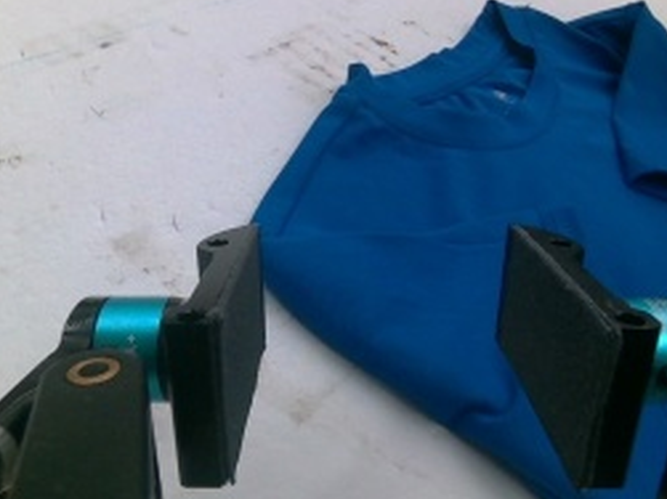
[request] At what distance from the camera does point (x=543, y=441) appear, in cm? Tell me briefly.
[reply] The range from the camera to point (x=543, y=441) is 14.7 cm.
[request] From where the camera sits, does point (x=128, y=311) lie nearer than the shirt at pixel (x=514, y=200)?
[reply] yes
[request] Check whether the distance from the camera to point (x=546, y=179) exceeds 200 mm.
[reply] yes
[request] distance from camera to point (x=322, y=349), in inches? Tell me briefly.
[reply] The distance between the lens and point (x=322, y=349) is 6.4 in.
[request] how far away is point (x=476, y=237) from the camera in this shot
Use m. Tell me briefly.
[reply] The estimated depth of point (x=476, y=237) from the camera is 0.205 m.
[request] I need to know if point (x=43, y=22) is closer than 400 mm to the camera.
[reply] yes
